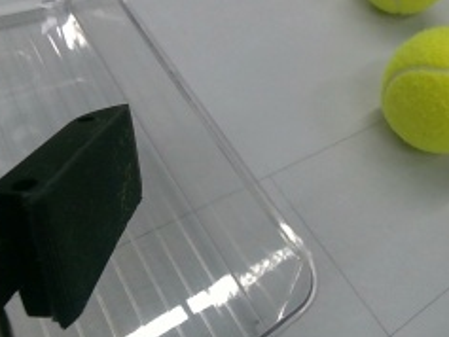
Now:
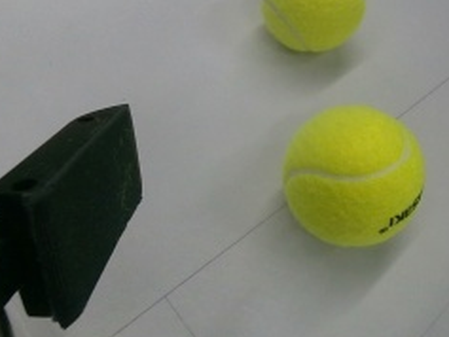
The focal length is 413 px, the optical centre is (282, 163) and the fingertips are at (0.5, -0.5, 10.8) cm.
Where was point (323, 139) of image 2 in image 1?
[427, 42]
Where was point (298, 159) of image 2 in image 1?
[403, 62]
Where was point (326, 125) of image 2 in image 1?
[430, 34]
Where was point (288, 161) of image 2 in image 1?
[391, 68]
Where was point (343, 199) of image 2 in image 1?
[446, 89]
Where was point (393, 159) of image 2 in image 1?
out of view
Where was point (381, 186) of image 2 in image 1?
out of view
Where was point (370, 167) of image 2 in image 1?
out of view
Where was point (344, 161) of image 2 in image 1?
[448, 57]
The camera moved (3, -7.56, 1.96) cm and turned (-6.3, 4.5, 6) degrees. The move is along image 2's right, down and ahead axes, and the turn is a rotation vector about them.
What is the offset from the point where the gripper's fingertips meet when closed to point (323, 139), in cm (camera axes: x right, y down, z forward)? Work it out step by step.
Match in image 1: (427, 42)
Lens distortion: small
Corrected for the turn = (427, 42) rotated by (6.3, -4.5, -6) degrees = (381, -19)
Parallax in y = -19 - 139 = -158 px
Pixels from centre = -19 - 163 = -182 px
Depth = (focal length * move down - pixels from centre * move ahead) / parallax = (413 * (-7.56) - (-182) * 1.96) / (-158) = (-3122.28 - (-356.72)) / (-158) = -2765.56 / (-158) = 17.5 cm
Right of the camera = (x - centre x) * depth / focal length = (323 - 282) * 17.5 / 413 = 1.7 cm
Down from the camera = (y - centre y) * depth / focal length = (139 - 163) * 17.5 / 413 = -1.0 cm
Offset = (right, down, depth) - fingertips = (1.7, -1.0, 17.5) - (0.5, -0.5, 10.8) = (1.2, -0.5, 6.7) cm
Would closing now pinch that exact spot? no
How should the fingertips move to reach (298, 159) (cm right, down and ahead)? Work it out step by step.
Match in image 1: (403, 62)
Lens distortion: small
Corrected for the turn = (403, 62) rotated by (6.3, -4.5, -6) degrees = (358, 4)
Parallax in y = 4 - 159 = -155 px
Pixels from centre = 4 - 163 = -159 px
Depth = (focal length * move down - pixels from centre * move ahead) / parallax = (413 * (-7.56) - (-159) * 1.96) / (-155) = (-3122.28 - (-311.64)) / (-155) = -2810.64 / (-155) = 18.1 cm
Right of the camera = (x - centre x) * depth / focal length = (298 - 282) * 18.1 / 413 = 0.7 cm
Down from the camera = (y - centre y) * depth / focal length = (159 - 163) * 18.1 / 413 = -0.2 cm
Offset = (right, down, depth) - fingertips = (0.7, -0.2, 18.1) - (0.5, -0.5, 10.8) = (0.2, 0.3, 7.3) cm
Would closing now pinch that exact spot? no
